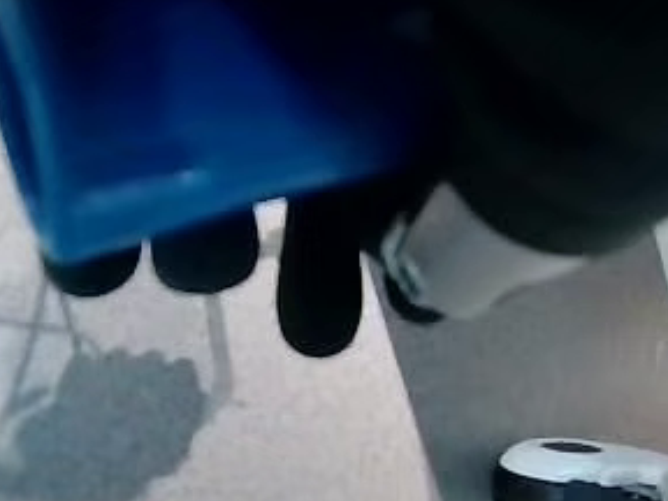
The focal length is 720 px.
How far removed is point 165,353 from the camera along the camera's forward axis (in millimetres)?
428

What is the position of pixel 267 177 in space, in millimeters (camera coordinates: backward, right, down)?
(-92, -8, -9)

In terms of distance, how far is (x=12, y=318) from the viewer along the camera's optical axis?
15.52 inches

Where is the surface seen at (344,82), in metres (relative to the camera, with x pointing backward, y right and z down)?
(-0.097, 0.001, -0.021)

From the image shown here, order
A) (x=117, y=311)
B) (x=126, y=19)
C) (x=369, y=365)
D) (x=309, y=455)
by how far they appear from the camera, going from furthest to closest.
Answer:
(x=369, y=365), (x=309, y=455), (x=117, y=311), (x=126, y=19)

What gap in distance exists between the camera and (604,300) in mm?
594

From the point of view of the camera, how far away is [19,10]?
3.27 inches

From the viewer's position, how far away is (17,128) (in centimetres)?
8.9

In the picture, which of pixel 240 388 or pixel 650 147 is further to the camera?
pixel 240 388

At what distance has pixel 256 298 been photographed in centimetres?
45.9

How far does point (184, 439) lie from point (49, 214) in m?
0.363

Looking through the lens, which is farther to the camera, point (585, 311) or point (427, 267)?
point (585, 311)

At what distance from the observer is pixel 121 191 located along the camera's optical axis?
0.083 m

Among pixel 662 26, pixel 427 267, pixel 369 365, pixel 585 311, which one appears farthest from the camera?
pixel 585 311

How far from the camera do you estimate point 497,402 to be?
0.530 meters

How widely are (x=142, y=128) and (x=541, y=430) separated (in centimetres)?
51.6

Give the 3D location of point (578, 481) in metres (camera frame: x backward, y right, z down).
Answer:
(-0.447, 0.154, 0.146)

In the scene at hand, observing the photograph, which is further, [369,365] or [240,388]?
[369,365]

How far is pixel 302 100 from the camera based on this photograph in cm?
9.3

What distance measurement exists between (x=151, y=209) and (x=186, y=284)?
0.158 ft

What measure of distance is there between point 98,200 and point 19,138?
1.5 centimetres

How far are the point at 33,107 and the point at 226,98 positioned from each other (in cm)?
2.2
